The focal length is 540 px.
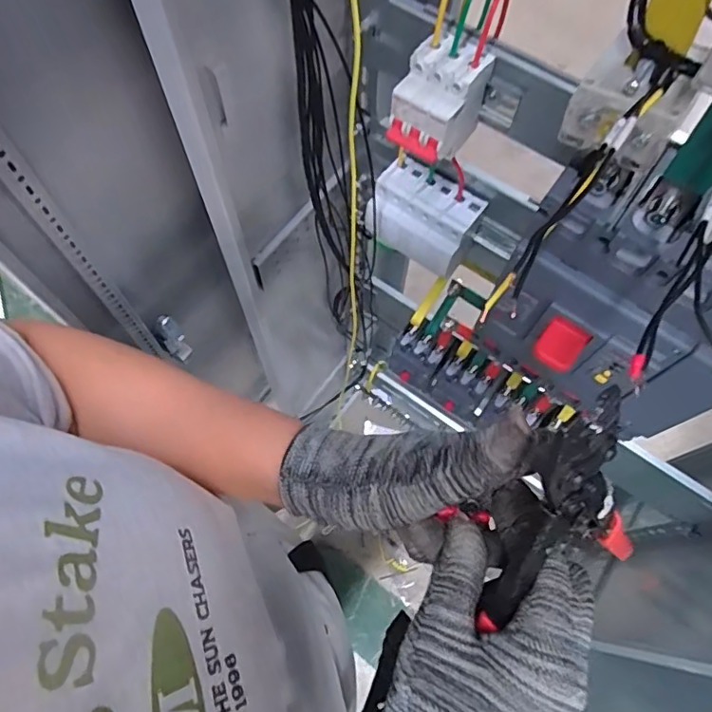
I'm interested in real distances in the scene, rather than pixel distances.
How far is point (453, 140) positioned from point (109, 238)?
1.160 feet

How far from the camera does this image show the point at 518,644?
0.226 m

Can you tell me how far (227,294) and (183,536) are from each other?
1.989 feet

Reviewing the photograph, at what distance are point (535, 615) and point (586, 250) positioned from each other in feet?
0.898

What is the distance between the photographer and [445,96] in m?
0.429

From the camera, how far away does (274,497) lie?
0.294 m

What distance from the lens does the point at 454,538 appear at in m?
0.267

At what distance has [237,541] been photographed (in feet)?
0.954

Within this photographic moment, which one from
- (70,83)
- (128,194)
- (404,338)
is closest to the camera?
(70,83)

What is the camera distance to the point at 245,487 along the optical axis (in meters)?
0.293

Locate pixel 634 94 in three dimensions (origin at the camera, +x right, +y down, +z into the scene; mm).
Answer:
(162, -152, 317)

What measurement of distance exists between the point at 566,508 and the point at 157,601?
16.2 cm

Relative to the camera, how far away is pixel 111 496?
221mm

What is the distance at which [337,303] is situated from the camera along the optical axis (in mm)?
848

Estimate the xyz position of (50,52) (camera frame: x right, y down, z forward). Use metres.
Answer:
(-0.204, -0.203, 0.363)

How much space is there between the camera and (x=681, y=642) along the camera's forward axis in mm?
832

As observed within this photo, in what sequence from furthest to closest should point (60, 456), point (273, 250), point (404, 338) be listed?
point (404, 338)
point (273, 250)
point (60, 456)

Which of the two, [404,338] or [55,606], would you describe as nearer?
[55,606]

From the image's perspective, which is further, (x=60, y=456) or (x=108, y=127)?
(x=108, y=127)

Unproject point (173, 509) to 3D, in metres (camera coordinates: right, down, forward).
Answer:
(-0.081, 0.068, 0.241)

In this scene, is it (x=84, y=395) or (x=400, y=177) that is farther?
(x=400, y=177)

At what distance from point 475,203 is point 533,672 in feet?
1.467

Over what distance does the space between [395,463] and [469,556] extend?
58 millimetres
